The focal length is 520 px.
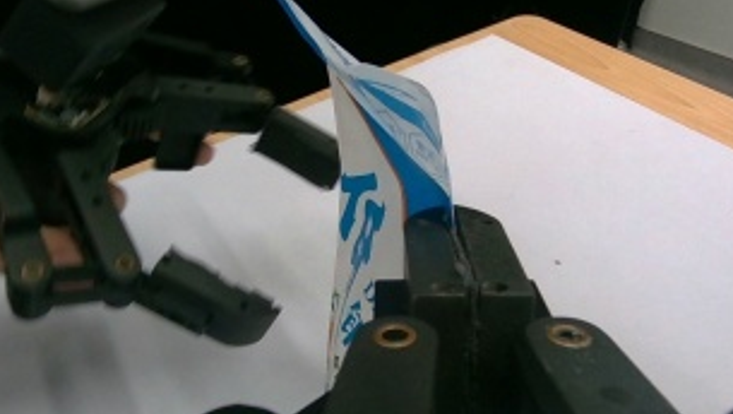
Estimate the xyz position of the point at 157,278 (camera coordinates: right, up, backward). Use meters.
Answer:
(-0.064, -0.022, -0.166)

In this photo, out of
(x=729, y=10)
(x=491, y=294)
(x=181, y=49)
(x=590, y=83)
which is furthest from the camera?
(x=729, y=10)

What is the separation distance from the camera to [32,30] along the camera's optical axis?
0.533 ft

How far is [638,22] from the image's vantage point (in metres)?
1.716

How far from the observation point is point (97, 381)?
0.922 feet

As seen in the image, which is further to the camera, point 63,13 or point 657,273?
point 657,273

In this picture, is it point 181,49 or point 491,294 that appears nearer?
point 491,294

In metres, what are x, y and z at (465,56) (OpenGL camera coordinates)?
(0.096, 0.145, -0.502)

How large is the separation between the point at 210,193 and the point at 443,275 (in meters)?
0.329

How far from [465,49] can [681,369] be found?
0.362 meters

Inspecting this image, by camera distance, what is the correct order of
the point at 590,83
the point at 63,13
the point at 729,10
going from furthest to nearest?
1. the point at 729,10
2. the point at 590,83
3. the point at 63,13

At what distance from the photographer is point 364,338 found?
0.069m

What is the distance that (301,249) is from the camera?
0.335m

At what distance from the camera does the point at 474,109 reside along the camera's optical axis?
1.418ft

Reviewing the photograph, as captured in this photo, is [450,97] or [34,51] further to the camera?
[450,97]

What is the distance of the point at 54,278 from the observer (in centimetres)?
15.8

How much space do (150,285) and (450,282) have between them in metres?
0.120

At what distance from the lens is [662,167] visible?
35.5cm

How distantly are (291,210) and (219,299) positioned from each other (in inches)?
7.76

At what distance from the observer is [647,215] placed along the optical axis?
32.2cm

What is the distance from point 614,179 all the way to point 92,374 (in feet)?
1.119

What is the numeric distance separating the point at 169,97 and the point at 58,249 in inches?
2.71

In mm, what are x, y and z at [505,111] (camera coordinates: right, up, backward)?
(115, 78, -425)
